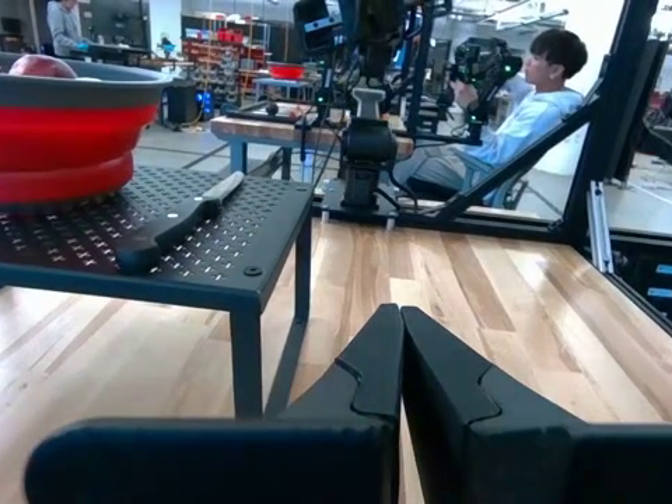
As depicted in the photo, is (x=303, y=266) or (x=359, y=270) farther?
(x=359, y=270)

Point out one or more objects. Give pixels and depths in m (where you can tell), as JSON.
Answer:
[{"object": "black-handled knife", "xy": [184, 223], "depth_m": 0.276}, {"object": "seated person", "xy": [531, 97]}]

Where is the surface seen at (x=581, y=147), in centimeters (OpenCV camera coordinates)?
(42.0, -17.8, 75.0)

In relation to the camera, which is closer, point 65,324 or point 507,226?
point 65,324

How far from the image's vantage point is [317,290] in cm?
53.4

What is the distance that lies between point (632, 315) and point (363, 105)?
460 millimetres

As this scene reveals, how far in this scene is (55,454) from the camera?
35 mm

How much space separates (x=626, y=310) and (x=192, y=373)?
0.497m

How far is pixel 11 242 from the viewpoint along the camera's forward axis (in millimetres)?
256

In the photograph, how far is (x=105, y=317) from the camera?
1.454 feet

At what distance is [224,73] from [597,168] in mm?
3924

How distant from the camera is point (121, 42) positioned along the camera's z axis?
4209mm

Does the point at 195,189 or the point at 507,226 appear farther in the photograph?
the point at 507,226

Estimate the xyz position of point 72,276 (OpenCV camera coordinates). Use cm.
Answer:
(-13.2, 1.2, 23.2)

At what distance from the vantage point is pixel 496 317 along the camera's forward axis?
49.5 cm

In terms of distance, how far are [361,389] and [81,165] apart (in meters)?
0.307

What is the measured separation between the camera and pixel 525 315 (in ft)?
1.640

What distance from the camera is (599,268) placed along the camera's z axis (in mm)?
629
